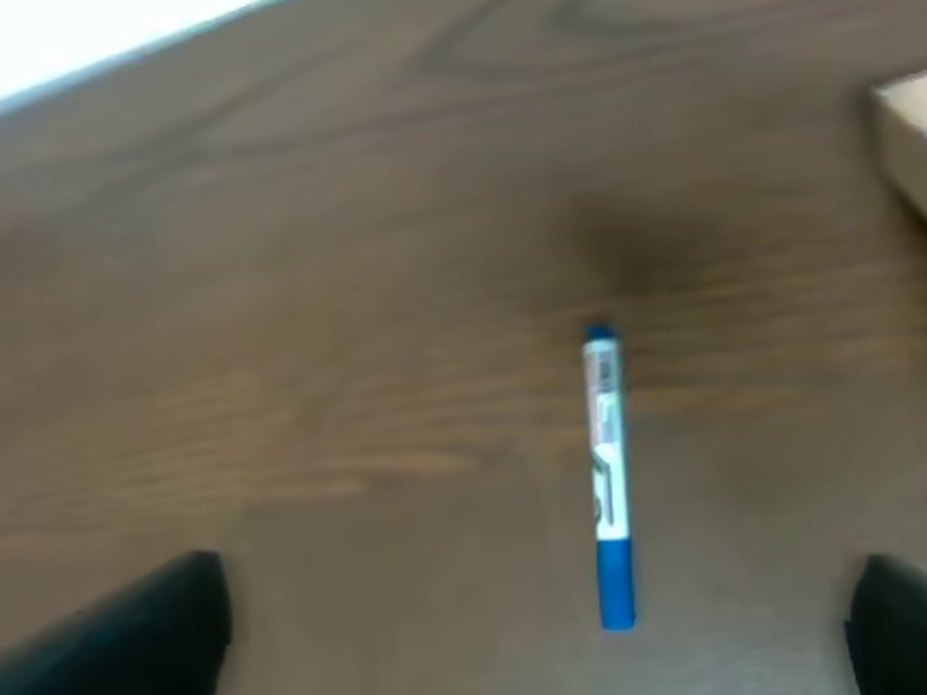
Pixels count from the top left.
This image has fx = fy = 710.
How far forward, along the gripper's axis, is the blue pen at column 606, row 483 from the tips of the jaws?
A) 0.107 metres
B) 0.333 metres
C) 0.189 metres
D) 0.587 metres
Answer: C) 0.189 metres
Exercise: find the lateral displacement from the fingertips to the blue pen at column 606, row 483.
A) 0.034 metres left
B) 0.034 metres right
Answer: B) 0.034 metres right
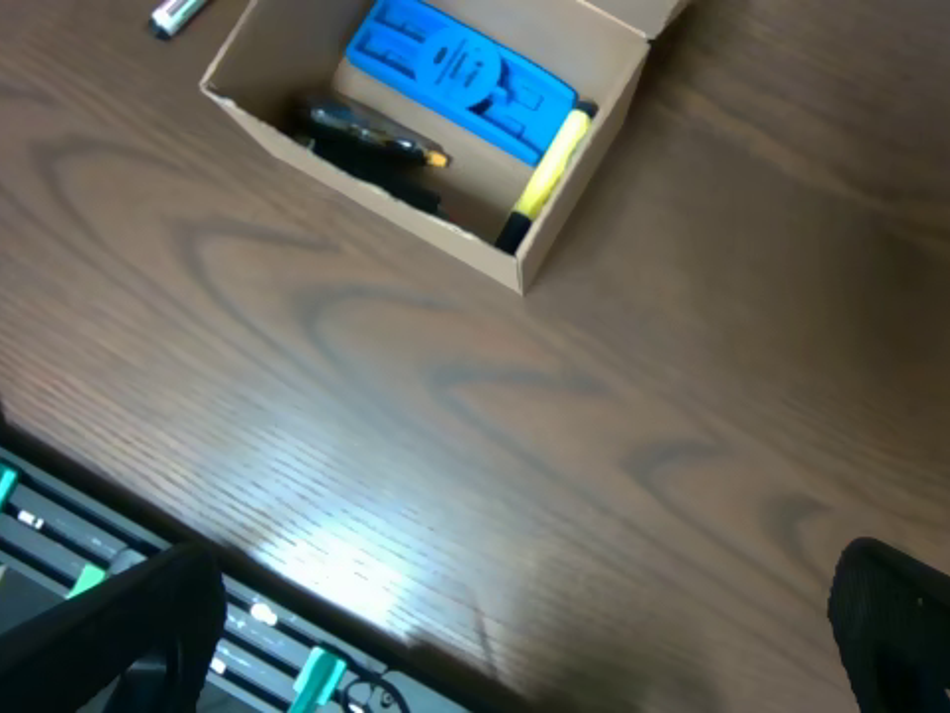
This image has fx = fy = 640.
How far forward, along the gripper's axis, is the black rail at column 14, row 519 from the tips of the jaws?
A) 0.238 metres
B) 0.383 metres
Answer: A) 0.238 metres
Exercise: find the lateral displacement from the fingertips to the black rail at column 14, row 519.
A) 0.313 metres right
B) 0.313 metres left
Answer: B) 0.313 metres left
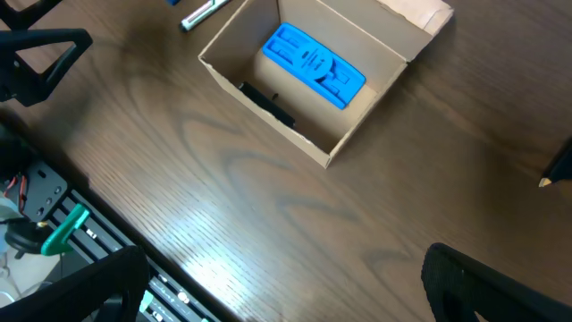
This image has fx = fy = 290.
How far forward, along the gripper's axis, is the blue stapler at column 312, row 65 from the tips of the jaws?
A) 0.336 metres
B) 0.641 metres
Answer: A) 0.336 metres
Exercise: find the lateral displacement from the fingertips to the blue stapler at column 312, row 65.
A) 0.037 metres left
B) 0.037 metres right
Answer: B) 0.037 metres right
